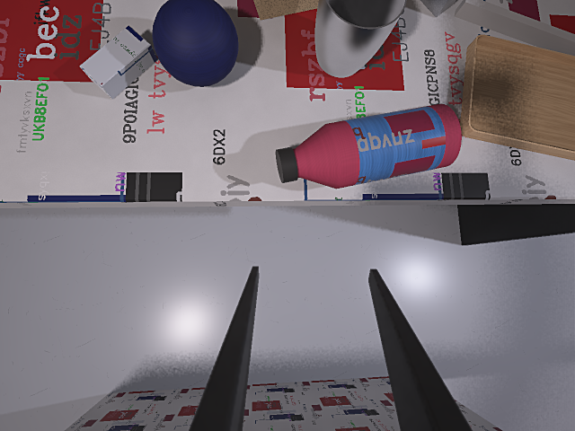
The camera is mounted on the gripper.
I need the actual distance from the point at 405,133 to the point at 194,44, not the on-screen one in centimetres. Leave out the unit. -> 18.6
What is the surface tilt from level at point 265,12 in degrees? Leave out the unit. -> 90
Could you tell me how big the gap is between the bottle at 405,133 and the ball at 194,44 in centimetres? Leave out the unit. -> 8.3
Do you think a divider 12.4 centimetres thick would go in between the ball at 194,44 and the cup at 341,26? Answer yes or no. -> no
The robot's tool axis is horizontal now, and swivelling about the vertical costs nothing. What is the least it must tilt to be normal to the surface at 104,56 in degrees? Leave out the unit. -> 90
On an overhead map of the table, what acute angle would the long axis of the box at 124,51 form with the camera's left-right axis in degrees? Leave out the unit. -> 48
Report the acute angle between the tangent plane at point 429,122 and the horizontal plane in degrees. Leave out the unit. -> 10
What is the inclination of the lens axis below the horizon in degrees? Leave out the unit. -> 79
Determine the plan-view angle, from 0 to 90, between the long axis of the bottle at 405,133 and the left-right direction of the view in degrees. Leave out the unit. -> 13
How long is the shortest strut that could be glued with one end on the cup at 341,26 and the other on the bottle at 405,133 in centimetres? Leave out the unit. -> 5.3
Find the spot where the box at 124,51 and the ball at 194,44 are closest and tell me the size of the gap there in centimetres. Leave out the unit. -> 0.9
